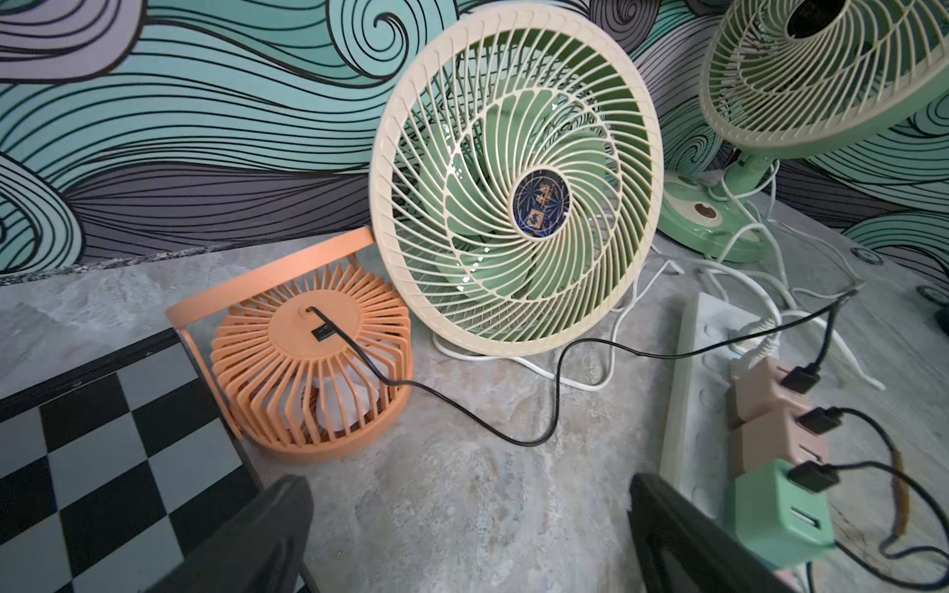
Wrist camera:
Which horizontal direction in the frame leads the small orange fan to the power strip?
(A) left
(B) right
B
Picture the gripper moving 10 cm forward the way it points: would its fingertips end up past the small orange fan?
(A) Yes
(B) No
A
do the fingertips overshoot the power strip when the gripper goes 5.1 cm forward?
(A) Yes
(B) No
B
